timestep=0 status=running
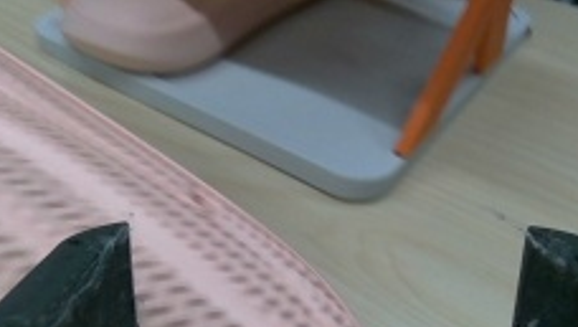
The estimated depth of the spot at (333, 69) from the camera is 32.4 cm.
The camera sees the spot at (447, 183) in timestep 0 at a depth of 27.0 cm.
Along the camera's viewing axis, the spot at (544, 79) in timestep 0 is 36.4 cm out.
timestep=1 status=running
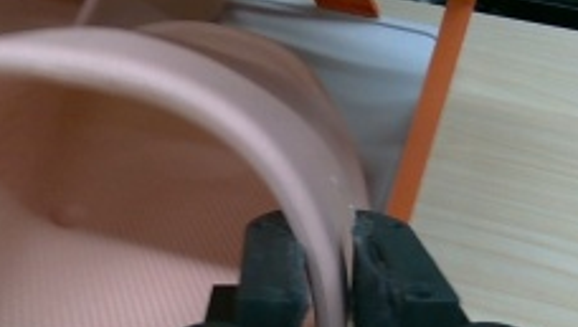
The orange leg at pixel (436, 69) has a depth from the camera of 15.2 cm.
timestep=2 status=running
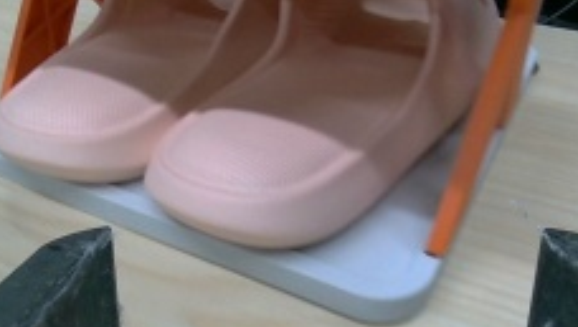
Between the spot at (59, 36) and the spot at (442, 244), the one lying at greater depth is the spot at (59, 36).
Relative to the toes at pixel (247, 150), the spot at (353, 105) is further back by 3.3 cm.
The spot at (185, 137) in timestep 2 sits 21.5 cm from the camera.
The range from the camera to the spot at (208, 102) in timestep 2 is 24.3 cm.
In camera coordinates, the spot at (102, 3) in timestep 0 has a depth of 29.8 cm.
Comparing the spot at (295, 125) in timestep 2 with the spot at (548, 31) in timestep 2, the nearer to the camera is the spot at (295, 125) in timestep 2.
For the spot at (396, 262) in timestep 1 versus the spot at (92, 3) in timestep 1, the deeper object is the spot at (92, 3) in timestep 1.
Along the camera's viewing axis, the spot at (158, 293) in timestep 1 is 16.0 cm out.
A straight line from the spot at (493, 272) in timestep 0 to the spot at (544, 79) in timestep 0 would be 18.7 cm long.
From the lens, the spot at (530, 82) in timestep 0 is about 35.9 cm away.
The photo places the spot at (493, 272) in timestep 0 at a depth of 22.7 cm.
